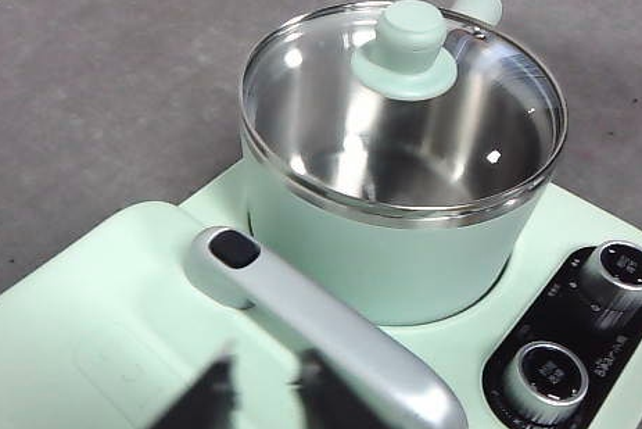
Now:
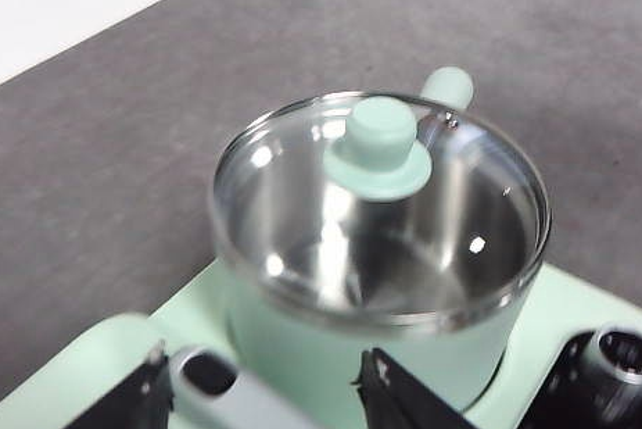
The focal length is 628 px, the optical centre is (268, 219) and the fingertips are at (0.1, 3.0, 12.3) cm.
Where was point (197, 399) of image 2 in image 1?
[221, 270]
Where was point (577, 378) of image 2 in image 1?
[576, 288]
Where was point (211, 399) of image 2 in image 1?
[234, 271]
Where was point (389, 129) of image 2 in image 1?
[419, 29]
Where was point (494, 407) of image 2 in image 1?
[494, 308]
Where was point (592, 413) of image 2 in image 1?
[587, 319]
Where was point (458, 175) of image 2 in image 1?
[480, 89]
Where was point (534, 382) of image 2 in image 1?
[534, 289]
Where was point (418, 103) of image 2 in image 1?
[448, 16]
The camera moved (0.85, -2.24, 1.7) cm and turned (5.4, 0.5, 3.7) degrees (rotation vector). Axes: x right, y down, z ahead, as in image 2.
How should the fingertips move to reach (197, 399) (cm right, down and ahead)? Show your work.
Same point in image 1: (221, 270)
Lens distortion: small
Corrected for the turn = (221, 270) rotated by (-5.4, -0.5, -3.7) degrees = (220, 333)
Disparity in y = 333 − 399 = -66 px
Pixels from centre = 333 − 219 = 114 px
Depth = (focal length × move down − pixels from centre × move ahead) / disparity = (628 × (-2.24) − 114 × 1.7) / (-66) = (-1406.72 − 193.8) / (-66) = -1600.52 / (-66) = 24.3 cm
Right of the camera = (x − centre x) × depth / focal length = (197 − 268) × 24.3 / 628 = -2.7 cm
Down from the camera = (y − centre y) × depth / focal length = (399 − 219) × 24.3 / 628 = 7.0 cm
From the fingertips = (right, down, depth) − fingertips = (-2.7, 7.0, 24.3) − (0.1, 3.0, 12.3) = (-2.8, 4.0, 12.0) cm
Between the fingers? no
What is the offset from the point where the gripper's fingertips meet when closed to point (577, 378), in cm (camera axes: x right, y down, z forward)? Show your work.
Same point in image 1: (576, 288)
Lens distortion: small
Corrected for the turn = (576, 288) rotated by (-5.4, -0.5, -3.7) degrees = (579, 328)
Disparity in y = 328 − 378 = -50 px
Pixels from centre = 328 − 219 = 109 px
Depth = (focal length × move down − pixels from centre × move ahead) / disparity = (628 × (-2.24) − 109 × 1.7) / (-50) = (-1406.72 − 185.3) / (-50) = -1592.02 / (-50) = 31.8 cm
Right of the camera ≈ 15.5 cm
Down from the camera ≈ 8.0 cm
From the fingertips = (right, down, depth) − fingertips = (15.5, 8.0, 31.8) − (0.1, 3.0, 12.3) = (15.4, 5.0, 19.5) cm
Between the fingers? no
